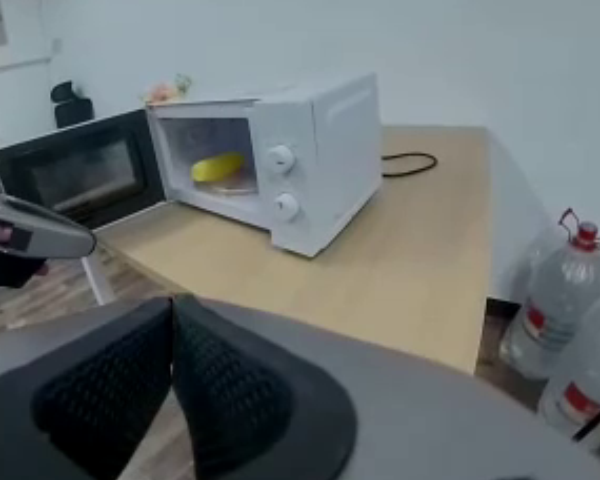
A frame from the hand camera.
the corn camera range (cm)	69.8
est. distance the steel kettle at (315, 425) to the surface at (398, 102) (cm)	Not in the image.
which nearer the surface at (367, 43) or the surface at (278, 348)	surface at (278, 348)
